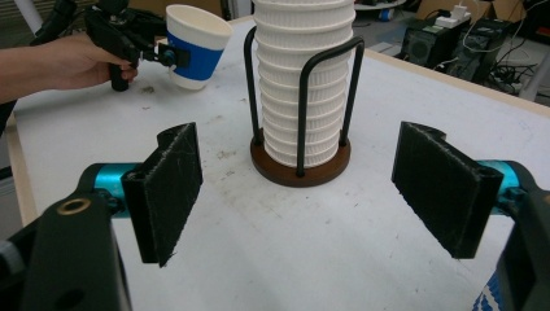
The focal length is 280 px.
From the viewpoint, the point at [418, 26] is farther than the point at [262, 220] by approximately one hundred twenty centimetres.
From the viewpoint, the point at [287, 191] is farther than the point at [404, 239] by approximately four centimetres.
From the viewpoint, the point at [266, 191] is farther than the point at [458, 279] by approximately seven centimetres.
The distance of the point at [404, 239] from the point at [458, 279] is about four centimetres.
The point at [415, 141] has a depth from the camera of ten centimetres.
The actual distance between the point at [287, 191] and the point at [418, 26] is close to one hundred fifty-five centimetres.
